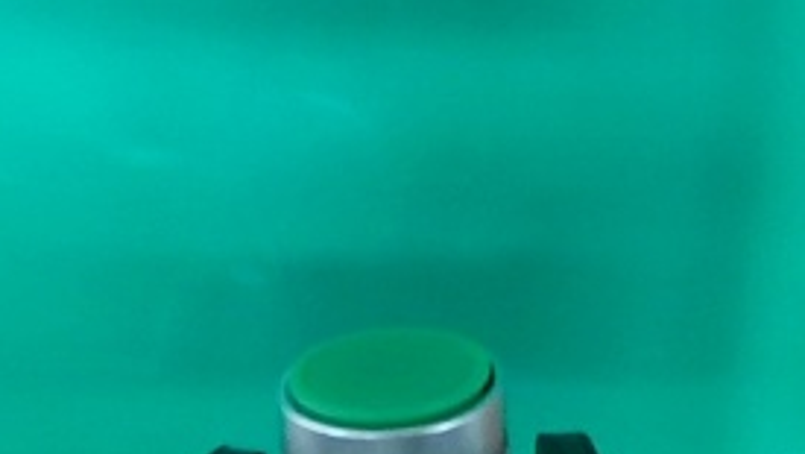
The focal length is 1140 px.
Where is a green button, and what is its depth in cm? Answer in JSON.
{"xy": [379, 376], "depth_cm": 12.9}
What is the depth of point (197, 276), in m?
0.26
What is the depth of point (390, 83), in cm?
24.5
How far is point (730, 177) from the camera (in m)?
0.25
